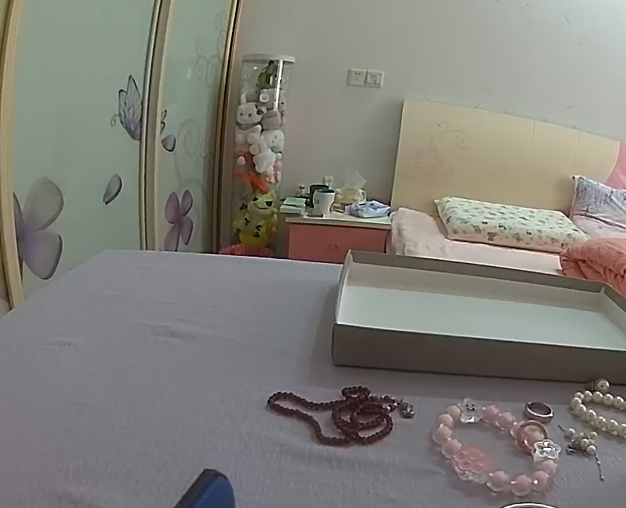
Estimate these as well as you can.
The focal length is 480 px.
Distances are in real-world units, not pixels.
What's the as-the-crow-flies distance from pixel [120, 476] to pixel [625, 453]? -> Roughly 32.5 cm
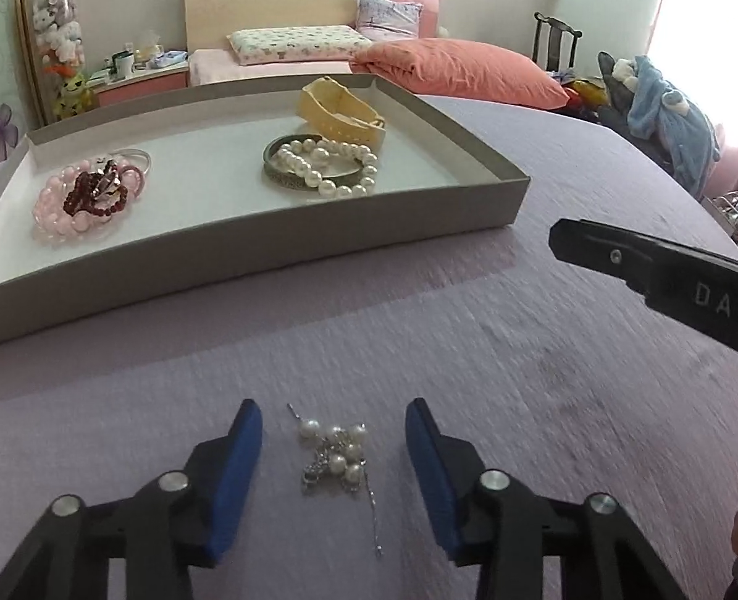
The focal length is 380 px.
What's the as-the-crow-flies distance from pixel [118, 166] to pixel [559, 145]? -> Roughly 42.8 cm
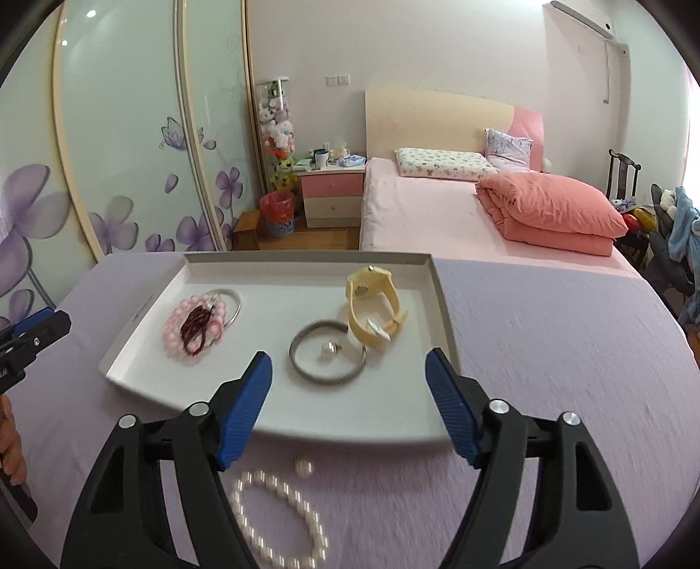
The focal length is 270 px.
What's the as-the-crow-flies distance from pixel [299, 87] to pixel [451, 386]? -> Roughly 222.2 cm
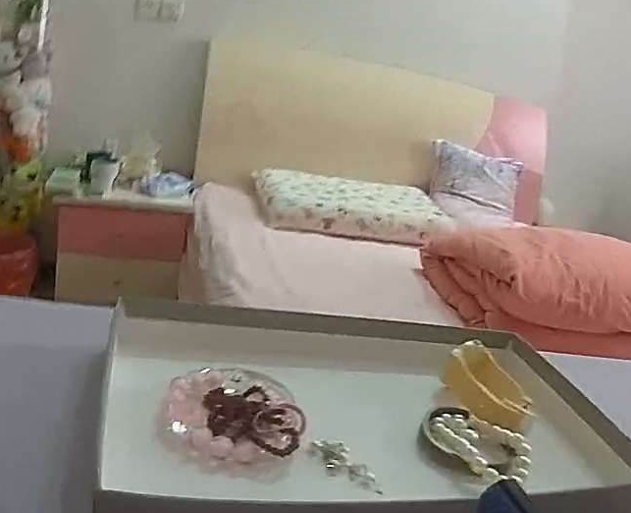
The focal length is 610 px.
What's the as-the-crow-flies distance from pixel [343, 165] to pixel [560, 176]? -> Roughly 111.6 cm
